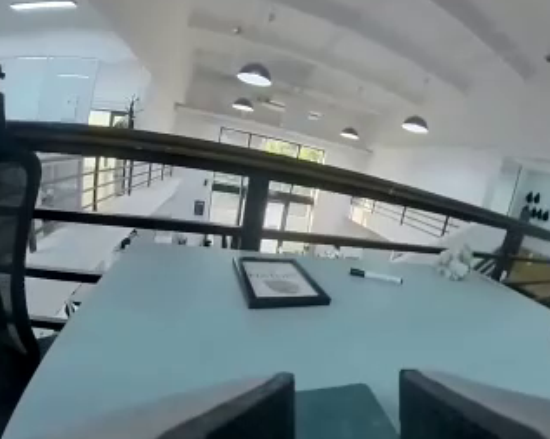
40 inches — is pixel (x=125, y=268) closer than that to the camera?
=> yes
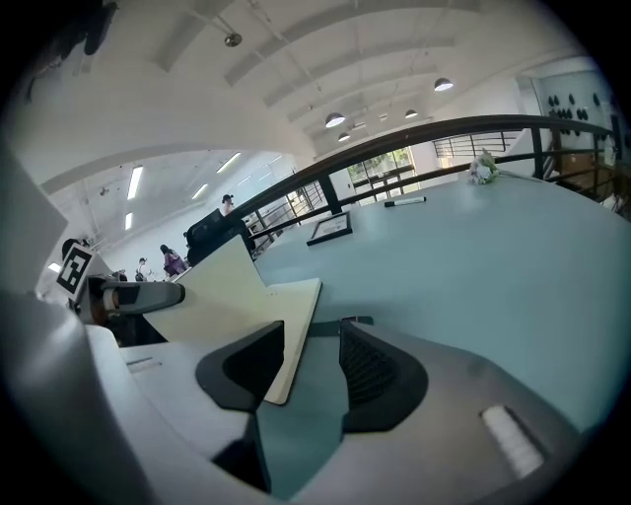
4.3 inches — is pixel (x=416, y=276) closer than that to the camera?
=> no
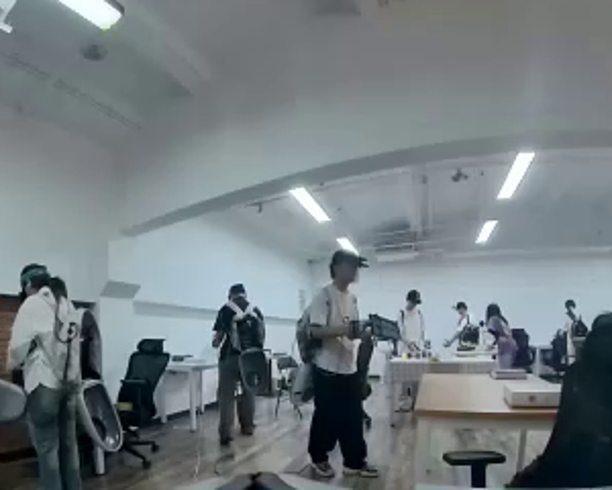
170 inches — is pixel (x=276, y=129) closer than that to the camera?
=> yes
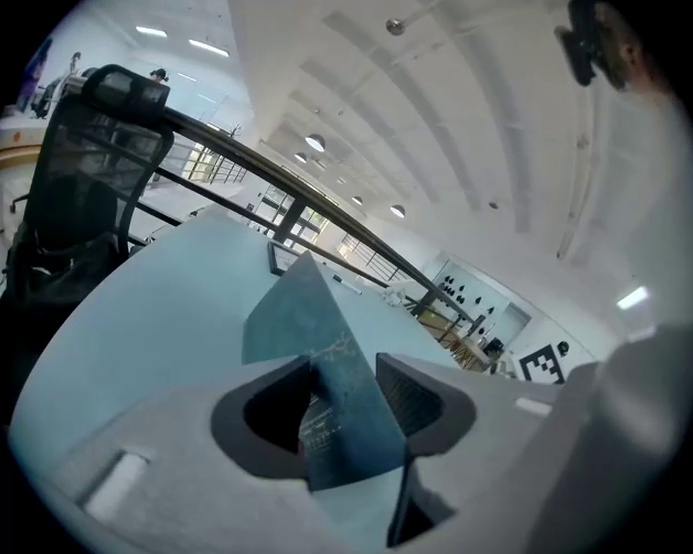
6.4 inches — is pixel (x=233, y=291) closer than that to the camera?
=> no
